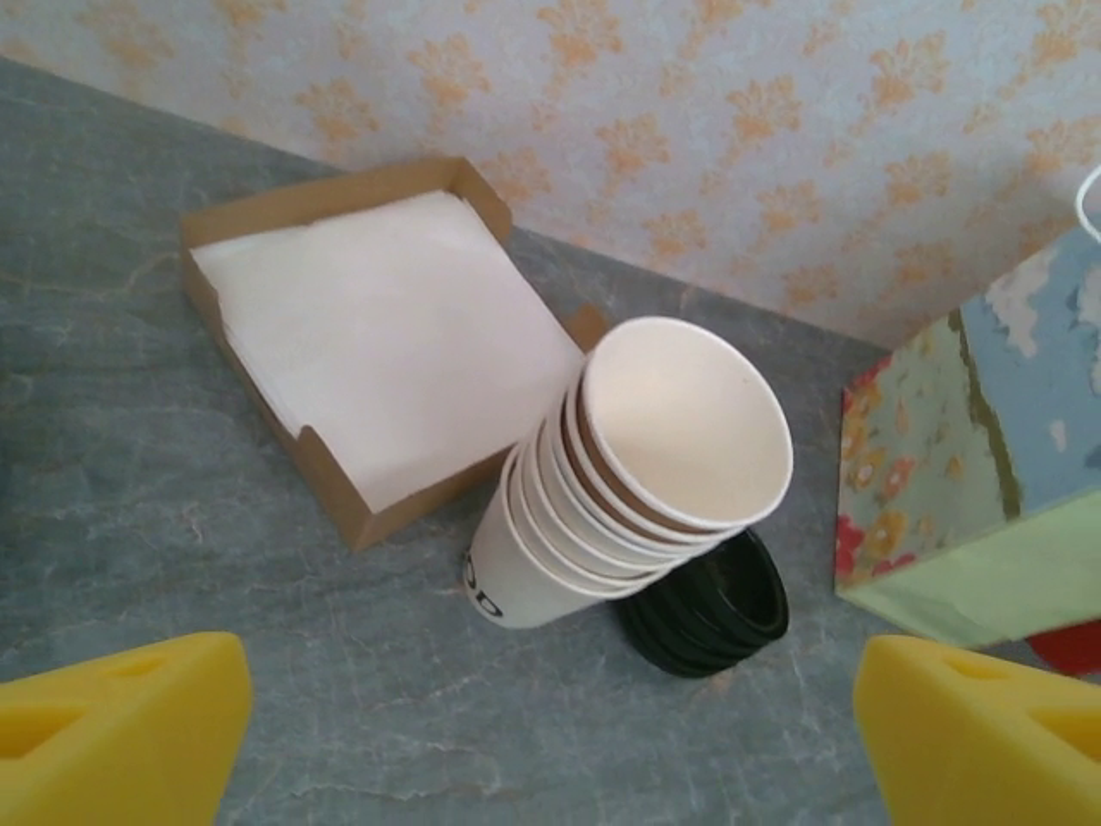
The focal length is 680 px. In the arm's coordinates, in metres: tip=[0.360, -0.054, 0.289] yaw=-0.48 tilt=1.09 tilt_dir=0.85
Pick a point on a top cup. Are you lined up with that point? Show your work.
Top cup: pixel (685, 422)
Going straight down, the gripper lands at: (309, 799)
Gap right in the picture ≈ 0.107 m
Gap up in the picture ≈ 0.130 m
Picture right, in the arm's axes = (cos(yaw), sin(yaw)) = (cos(-0.48), sin(-0.48)) = (0.887, -0.462)
Picture up, in the arm's axes = (-sin(yaw), cos(yaw)) = (0.462, 0.887)
Move = gap right × picture right + gap up × picture up = 0.107 × (0.887, -0.462) + 0.130 × (0.462, 0.887) = (0.155, 0.066) m
Goal = tip + move = (0.360, -0.054) + (0.155, 0.066) = (0.515, 0.012) m
Distance to move = √(0.155² + 0.066²) = 0.168 m
Lined up (within 0.02 m)? 0.168 ≥ 0.02, so no
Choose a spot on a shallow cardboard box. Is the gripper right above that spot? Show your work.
Shallow cardboard box: pixel (284, 207)
Going straight down, the gripper lands at: (309, 799)
Gap right in the picture ≈ -0.081 m
Gap up in the picture ≈ 0.318 m
Picture right, in the arm's axes = (cos(yaw), sin(yaw)) = (cos(-0.48), sin(-0.48)) = (0.887, -0.462)
Picture up, in the arm's axes = (-sin(yaw), cos(yaw)) = (0.462, 0.887)
Move = gap right × picture right + gap up × picture up = -0.081 × (0.887, -0.462) + 0.318 × (0.462, 0.887) = (0.075, 0.319) m
Goal = tip + move = (0.360, -0.054) + (0.075, 0.319) = (0.435, 0.265) m
Distance to move = √(0.075² + 0.319²) = 0.328 m
Lined up (within 0.02 m)? 0.328 ≥ 0.02, so no
